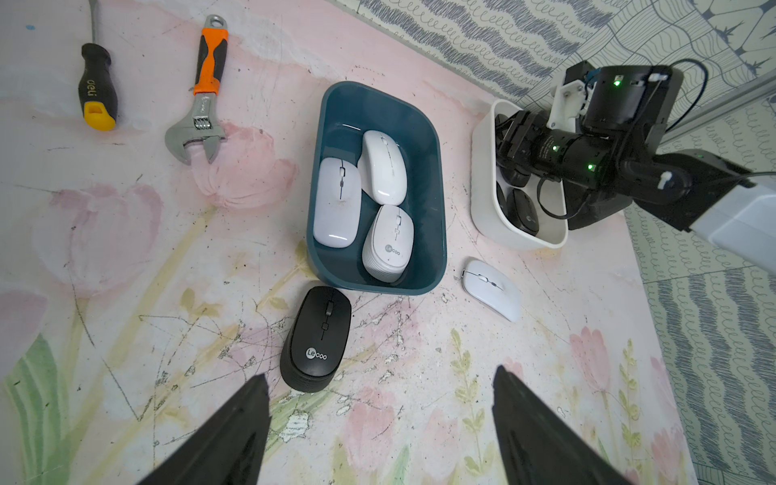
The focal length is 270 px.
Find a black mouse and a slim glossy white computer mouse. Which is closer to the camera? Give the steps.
Black mouse: pixel (313, 349), depth ~ 26.4 cm
Slim glossy white computer mouse: pixel (486, 283), depth ~ 39.4 cm
Compare the depths: 26.4 < 39.4
Closer to the camera: black mouse
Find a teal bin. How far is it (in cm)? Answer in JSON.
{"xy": [357, 110], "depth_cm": 37.1}
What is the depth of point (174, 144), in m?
0.281
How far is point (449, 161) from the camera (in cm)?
47.3
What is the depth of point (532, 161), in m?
0.405
